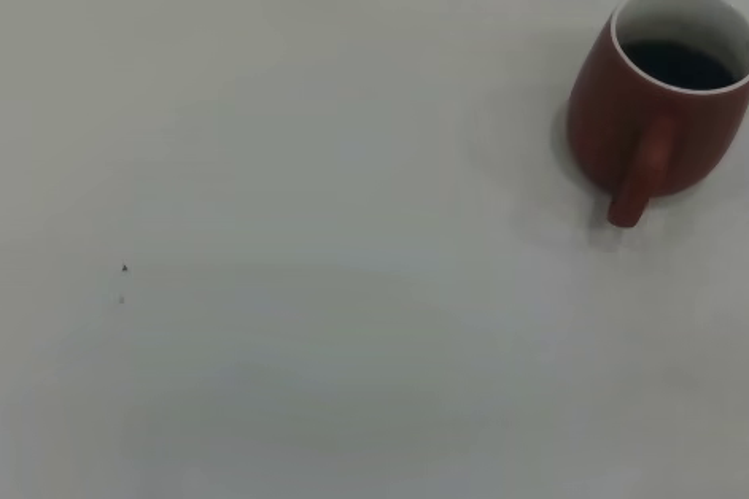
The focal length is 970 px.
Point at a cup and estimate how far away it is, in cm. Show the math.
Pixel: (665, 100)
Edge pixels: (580, 68), (731, 144)
Size in the image = √((731 − 580)² + (144 − 68)²) = 169 px
Real size ≈ 9.2 cm
Depth = focal length × real size ÷ size in the image = 970 × 9.2 ÷ 169 = 52.8 cm
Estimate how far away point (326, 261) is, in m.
0.551
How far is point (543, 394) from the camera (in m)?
0.518
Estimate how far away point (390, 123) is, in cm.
59.3
